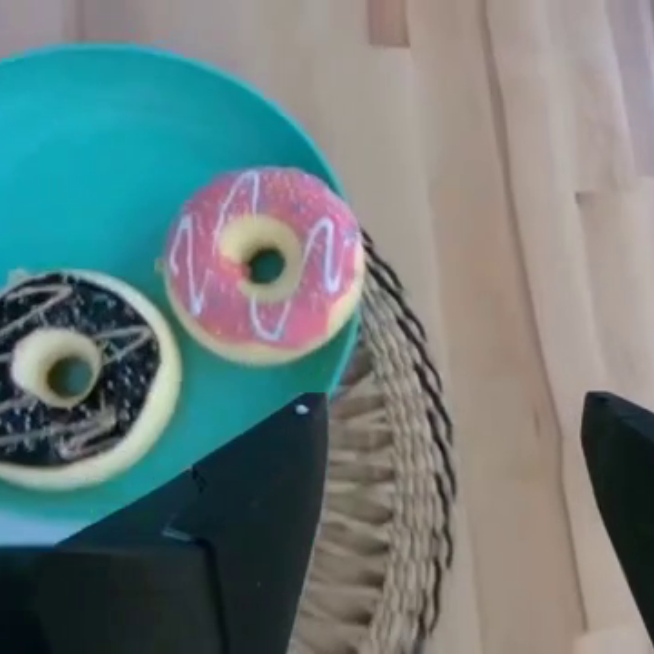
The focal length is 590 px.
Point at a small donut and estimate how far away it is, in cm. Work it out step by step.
Pixel: (264, 211)
Endpoints: (166, 280), (362, 252)
Size in pixels = √((362 - 166)² + (280 - 252)²) = 198 px
Actual size ≈ 7.7 cm
Depth = focal length · actual size / size in pixels = 590 · 7.7 / 198 = 22.9 cm
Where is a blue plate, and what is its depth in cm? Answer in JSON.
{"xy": [29, 173], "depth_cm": 25.8}
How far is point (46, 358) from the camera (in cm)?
22.1
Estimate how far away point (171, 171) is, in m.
0.271
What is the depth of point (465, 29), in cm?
33.5
